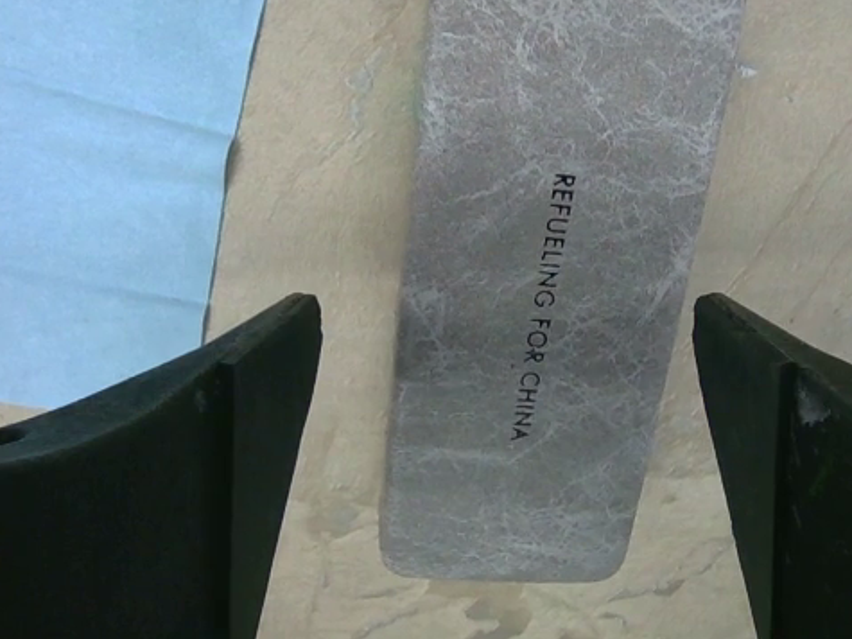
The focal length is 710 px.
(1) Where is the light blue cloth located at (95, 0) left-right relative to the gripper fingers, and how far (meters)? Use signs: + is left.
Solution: 0.09
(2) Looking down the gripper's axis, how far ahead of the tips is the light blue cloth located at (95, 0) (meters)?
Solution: 0.06
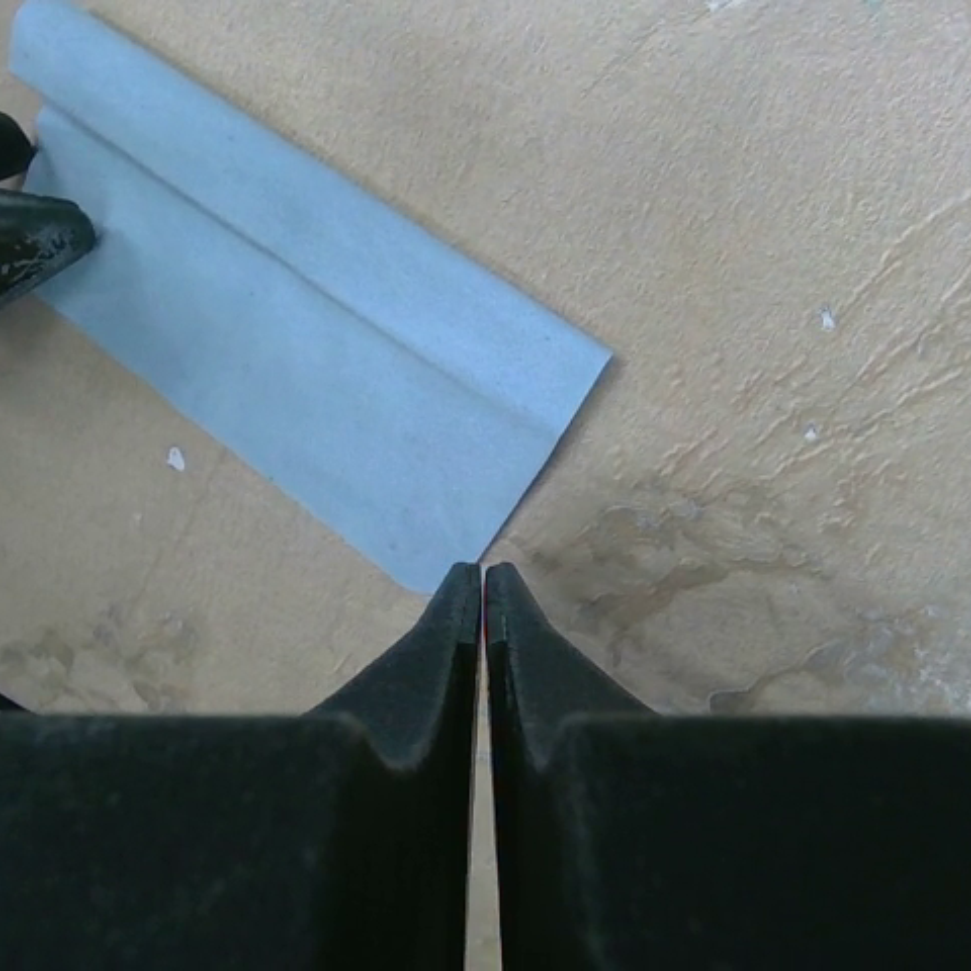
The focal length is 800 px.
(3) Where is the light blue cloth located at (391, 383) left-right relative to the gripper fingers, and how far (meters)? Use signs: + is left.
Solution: 0.02
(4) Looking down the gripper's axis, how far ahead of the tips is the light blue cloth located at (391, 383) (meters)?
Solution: 0.04
